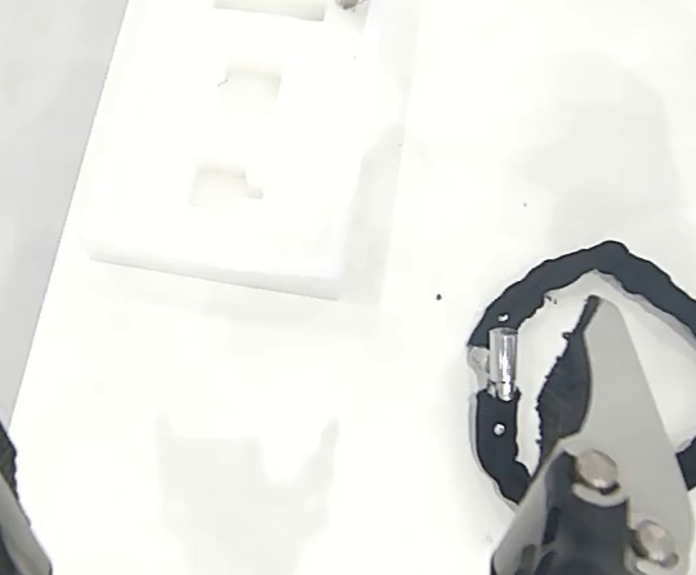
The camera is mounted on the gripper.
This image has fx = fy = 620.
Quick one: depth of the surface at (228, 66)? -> 49.8 centimetres
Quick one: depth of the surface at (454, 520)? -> 44.3 centimetres
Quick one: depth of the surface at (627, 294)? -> 49.9 centimetres
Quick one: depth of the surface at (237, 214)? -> 45.4 centimetres
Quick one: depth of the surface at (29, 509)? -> 41.8 centimetres
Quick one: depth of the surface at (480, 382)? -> 47.1 centimetres
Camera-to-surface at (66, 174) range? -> 113.4 centimetres
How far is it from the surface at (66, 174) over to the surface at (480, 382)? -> 96.6 centimetres
